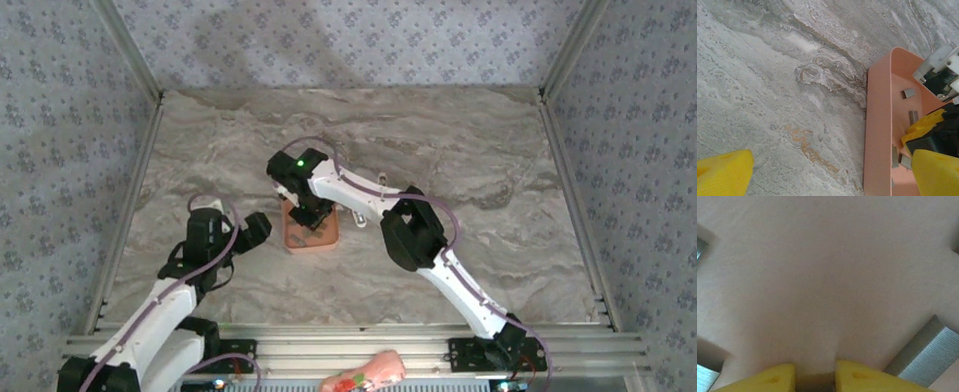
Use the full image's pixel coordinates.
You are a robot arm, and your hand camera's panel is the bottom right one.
Lining the jaws up with the salmon-pink tray at (819, 198) requires a translation of 0.0in to the right and 2.2in up.
